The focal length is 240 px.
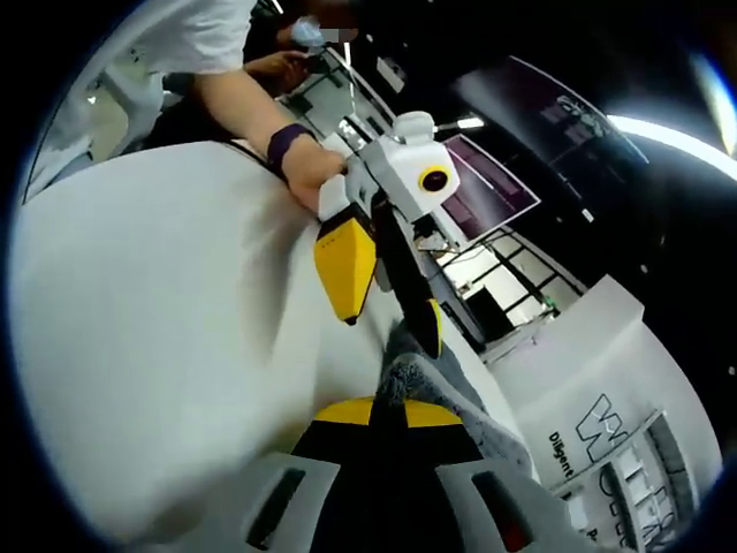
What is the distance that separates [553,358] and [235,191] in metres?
2.78

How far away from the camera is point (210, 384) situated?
7.2 centimetres

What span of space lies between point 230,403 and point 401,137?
221 mm

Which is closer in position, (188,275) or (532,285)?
(188,275)

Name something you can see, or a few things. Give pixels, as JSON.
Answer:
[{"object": "towel", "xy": [461, 403]}]

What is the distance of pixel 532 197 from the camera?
0.50 m

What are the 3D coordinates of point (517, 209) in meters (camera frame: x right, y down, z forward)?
(0.325, -0.189, 0.503)

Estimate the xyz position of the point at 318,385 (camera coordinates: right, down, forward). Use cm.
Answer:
(-3.6, 5.5, 12.6)

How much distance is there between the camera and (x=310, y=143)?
226mm

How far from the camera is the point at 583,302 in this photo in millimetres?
2093

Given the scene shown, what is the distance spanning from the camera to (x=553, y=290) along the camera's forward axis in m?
3.21

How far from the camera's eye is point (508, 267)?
4.15 meters

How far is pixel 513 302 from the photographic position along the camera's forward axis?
3.65 metres

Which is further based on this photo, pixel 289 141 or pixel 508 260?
pixel 508 260

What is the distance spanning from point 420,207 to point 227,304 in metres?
0.18

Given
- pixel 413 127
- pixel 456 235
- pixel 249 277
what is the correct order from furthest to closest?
pixel 456 235 > pixel 413 127 > pixel 249 277

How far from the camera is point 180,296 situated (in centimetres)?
7.9
